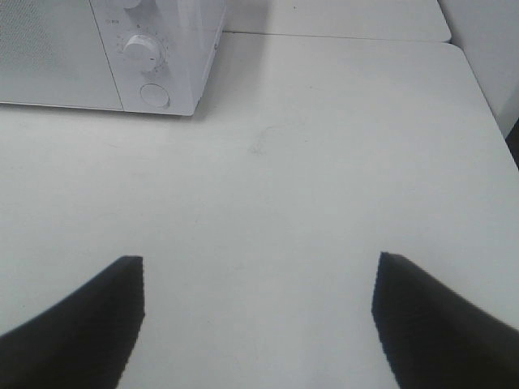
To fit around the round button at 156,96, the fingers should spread 37mm.
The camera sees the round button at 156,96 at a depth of 507mm.
